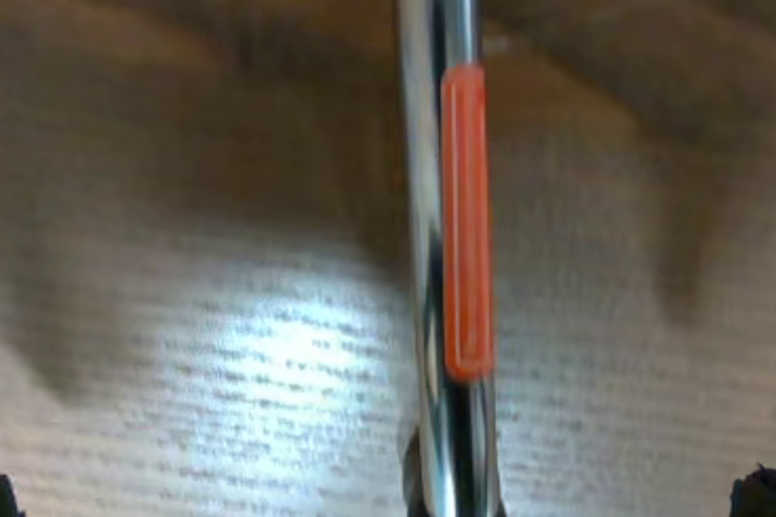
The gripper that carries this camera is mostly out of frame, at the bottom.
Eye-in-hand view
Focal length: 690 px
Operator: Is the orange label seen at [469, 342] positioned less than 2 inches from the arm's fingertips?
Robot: yes
